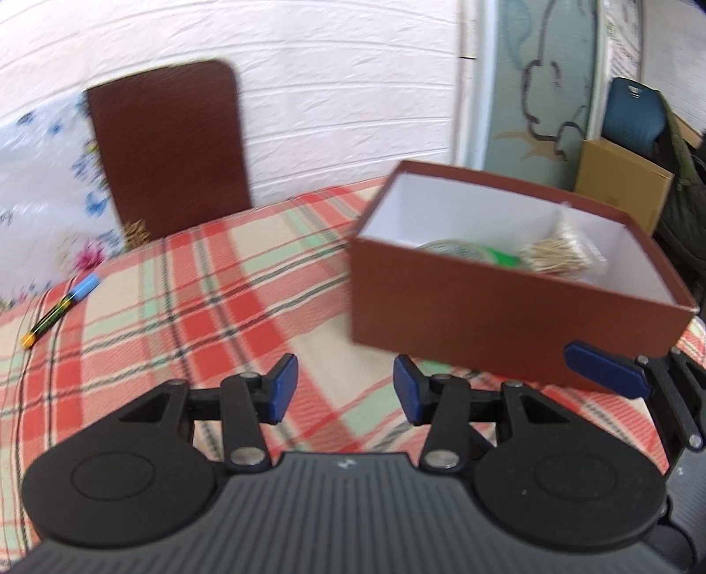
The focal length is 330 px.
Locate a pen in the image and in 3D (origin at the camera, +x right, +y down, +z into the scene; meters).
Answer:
(62, 309), at (-0.322, 0.028, 0.275)

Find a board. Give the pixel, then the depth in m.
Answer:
(168, 145), 0.355 m

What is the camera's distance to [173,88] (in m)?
0.320

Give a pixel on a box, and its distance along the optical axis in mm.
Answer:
(508, 326), 198 mm

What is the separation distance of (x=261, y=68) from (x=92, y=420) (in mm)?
467

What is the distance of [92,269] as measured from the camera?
354 millimetres

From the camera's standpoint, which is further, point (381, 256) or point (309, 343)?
point (309, 343)

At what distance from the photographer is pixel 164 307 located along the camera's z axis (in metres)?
0.298

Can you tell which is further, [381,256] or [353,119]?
[353,119]

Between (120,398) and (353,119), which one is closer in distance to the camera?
(120,398)

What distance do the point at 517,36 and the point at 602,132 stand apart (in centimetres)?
81.7

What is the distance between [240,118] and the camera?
39.3 centimetres

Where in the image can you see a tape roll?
[455,250]

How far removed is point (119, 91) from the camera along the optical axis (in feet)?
0.918

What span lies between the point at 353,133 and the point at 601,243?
0.422 meters

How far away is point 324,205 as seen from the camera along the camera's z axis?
444mm

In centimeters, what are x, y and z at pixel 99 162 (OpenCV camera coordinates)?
(-30.7, -15.5, 31.0)

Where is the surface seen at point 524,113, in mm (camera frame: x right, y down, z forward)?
(496, -470, 717)

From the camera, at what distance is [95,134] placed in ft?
0.947

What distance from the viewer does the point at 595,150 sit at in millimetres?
834

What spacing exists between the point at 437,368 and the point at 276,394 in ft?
0.561

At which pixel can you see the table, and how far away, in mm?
(212, 309), 297 mm
